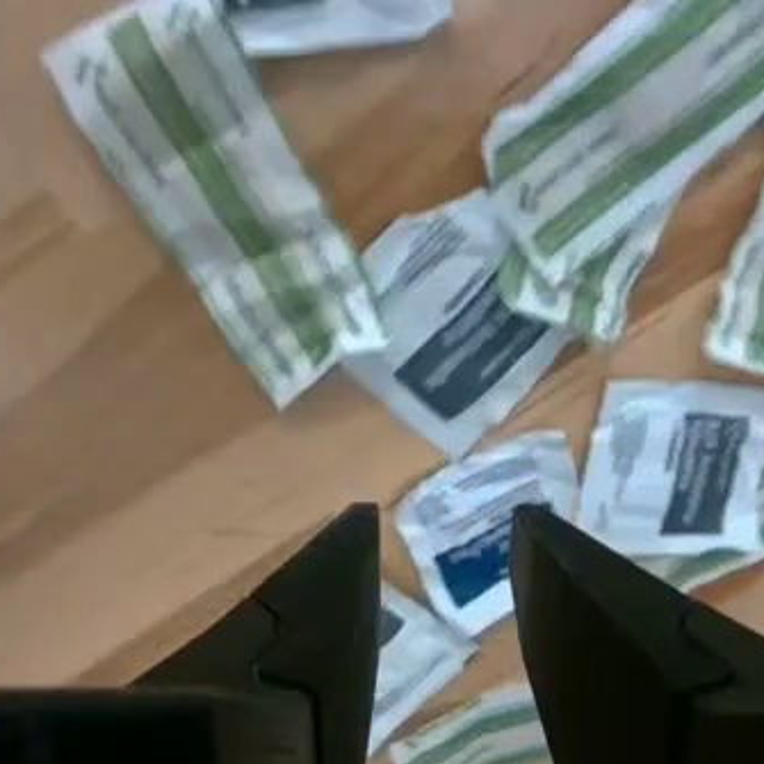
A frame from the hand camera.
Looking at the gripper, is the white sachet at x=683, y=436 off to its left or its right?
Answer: Right
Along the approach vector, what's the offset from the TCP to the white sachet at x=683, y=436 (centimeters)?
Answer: 9.0 centimeters
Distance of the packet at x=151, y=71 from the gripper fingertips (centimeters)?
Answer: 10.6 centimeters
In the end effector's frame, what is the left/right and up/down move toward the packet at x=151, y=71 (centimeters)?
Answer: Left: 5.4 centimeters, then up: 7.0 centimeters
